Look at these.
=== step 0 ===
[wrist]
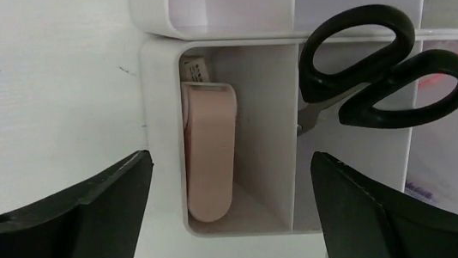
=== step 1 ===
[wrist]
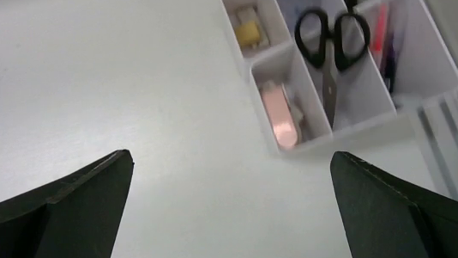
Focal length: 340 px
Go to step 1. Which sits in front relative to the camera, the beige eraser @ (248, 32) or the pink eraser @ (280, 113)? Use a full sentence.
Comparing the beige eraser @ (248, 32) with the pink eraser @ (280, 113), the nearer to the camera is the pink eraser.
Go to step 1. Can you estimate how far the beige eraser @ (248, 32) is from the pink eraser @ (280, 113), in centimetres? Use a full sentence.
A straight line from the pink eraser @ (280, 113) to the beige eraser @ (248, 32) would be 11.1 cm long.
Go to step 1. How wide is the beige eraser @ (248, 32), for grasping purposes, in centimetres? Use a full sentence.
Edge to edge, the beige eraser @ (248, 32) spans 2.6 cm.
